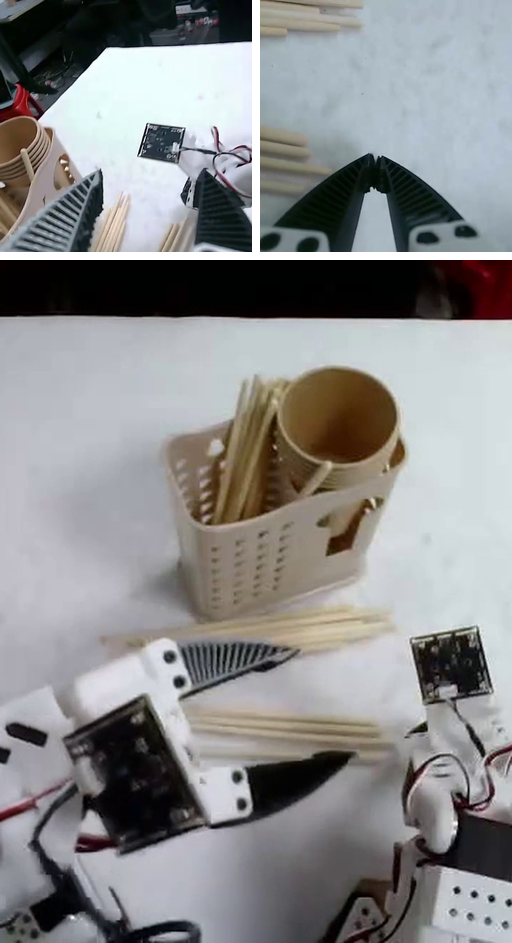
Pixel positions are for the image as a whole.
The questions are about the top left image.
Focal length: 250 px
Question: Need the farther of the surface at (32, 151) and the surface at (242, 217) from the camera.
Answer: the surface at (32, 151)

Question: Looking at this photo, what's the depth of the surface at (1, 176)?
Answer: roughly 25 cm

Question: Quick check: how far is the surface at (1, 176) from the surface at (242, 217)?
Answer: roughly 23 cm

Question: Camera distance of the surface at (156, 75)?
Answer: roughly 57 cm

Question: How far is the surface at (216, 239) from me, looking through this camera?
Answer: roughly 9 cm

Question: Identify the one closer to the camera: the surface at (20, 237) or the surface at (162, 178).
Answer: the surface at (20, 237)

